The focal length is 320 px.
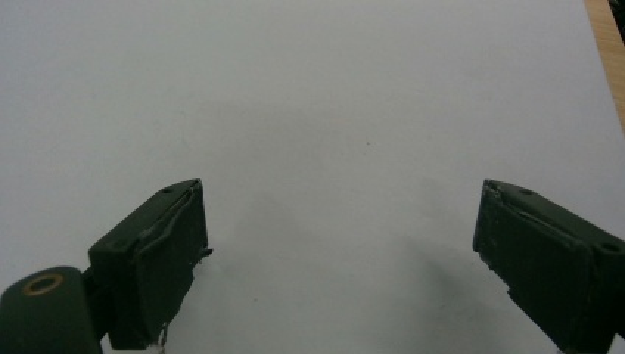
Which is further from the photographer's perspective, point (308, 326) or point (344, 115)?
point (344, 115)

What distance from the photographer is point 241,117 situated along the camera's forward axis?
0.148 metres

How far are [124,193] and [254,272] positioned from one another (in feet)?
0.199

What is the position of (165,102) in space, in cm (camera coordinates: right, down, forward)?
(-6.9, -3.5, 15.0)

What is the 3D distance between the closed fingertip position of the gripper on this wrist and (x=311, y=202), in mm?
18

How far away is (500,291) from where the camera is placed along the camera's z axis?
115mm

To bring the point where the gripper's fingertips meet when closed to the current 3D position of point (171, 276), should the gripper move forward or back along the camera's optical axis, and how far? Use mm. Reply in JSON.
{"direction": "back", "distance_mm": 41}

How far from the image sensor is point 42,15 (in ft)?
0.584

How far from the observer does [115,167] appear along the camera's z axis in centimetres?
13.1

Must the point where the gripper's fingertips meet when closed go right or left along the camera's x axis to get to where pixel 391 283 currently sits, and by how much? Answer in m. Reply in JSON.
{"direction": "right", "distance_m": 0.019}

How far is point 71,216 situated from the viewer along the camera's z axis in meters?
0.119

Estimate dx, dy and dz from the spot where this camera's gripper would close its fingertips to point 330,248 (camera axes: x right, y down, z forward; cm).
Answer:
(-0.2, 2.0, 0.6)

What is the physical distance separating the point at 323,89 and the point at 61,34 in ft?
0.474

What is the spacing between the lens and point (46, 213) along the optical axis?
119mm

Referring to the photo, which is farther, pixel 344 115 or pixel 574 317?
pixel 344 115

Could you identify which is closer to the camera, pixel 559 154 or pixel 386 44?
pixel 559 154

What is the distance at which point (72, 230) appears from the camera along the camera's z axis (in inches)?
4.57

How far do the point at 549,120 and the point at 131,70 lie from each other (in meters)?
0.211

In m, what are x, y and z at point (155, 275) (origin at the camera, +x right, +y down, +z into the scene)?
(-0.032, 0.020, 0.065)

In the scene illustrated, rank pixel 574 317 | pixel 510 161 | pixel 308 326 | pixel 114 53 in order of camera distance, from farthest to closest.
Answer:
pixel 114 53, pixel 510 161, pixel 308 326, pixel 574 317

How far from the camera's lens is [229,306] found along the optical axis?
0.106 metres

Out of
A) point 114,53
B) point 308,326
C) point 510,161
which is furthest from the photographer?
point 114,53

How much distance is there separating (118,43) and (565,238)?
0.205 meters

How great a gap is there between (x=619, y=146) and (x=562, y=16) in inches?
4.27

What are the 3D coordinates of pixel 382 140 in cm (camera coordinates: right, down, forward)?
(3.2, -1.6, 14.6)

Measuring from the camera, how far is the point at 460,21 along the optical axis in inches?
7.83

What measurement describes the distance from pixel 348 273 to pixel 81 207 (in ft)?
0.339
